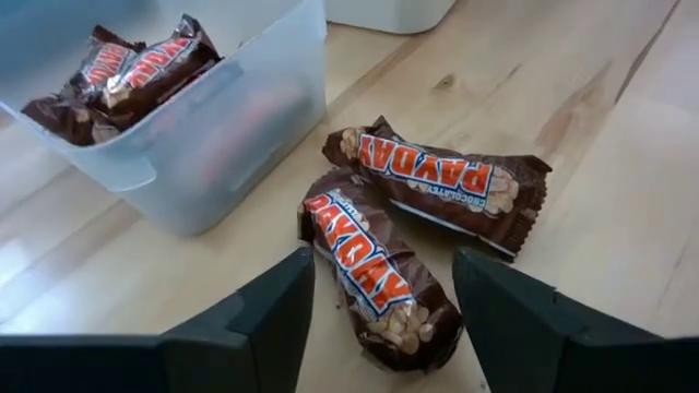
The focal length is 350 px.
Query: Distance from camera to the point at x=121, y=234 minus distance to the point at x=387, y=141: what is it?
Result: ~1 in.
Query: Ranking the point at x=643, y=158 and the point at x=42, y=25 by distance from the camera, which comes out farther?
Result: The point at x=42, y=25.
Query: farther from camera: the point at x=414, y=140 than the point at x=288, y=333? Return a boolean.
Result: True
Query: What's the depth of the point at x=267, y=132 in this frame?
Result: ~7 in.
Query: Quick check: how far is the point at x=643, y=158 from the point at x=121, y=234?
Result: ~10 in.
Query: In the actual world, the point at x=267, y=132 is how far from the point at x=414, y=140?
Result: ~3 in.
